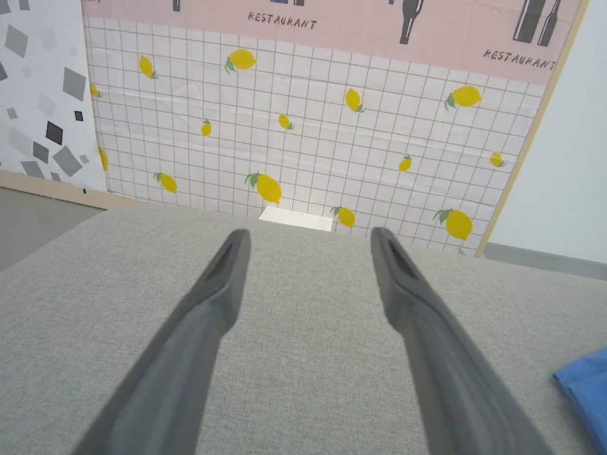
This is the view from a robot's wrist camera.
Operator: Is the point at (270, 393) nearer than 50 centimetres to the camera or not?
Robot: yep
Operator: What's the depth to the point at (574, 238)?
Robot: 111.3 centimetres
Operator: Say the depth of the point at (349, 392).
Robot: 23.2 centimetres
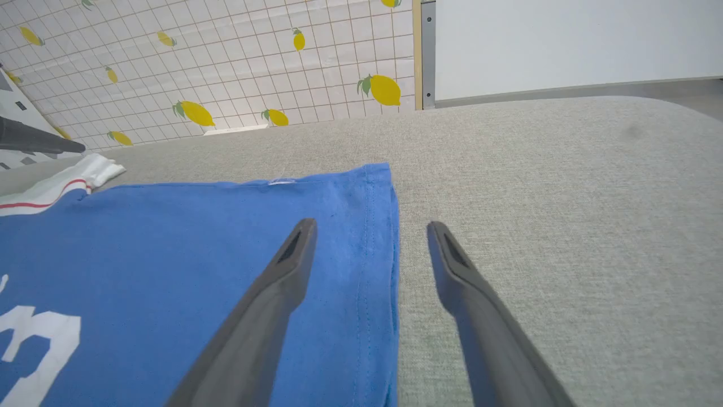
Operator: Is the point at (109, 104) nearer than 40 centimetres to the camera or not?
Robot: nope
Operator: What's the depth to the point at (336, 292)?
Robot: 15.4 centimetres
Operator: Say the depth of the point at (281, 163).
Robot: 26.8 centimetres
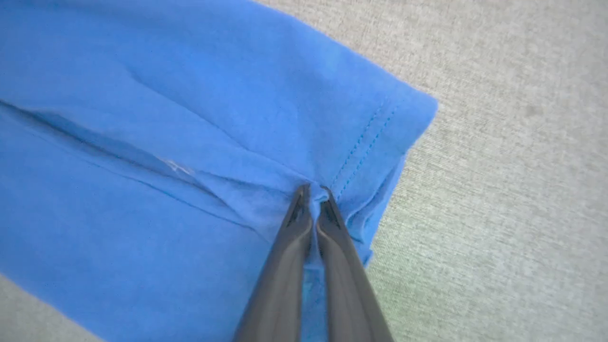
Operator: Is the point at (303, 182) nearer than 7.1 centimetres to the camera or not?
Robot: nope
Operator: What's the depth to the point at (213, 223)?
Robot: 10.0 centimetres
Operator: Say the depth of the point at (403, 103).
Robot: 9.5 centimetres
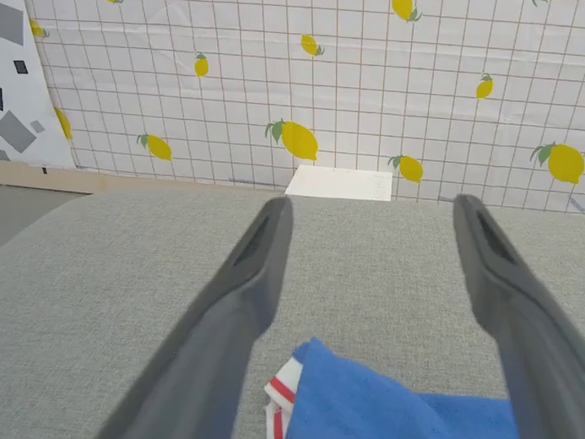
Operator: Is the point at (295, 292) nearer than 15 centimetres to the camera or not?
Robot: nope
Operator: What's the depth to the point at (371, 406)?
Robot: 20.7 centimetres
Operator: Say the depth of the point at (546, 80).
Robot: 73.2 centimetres
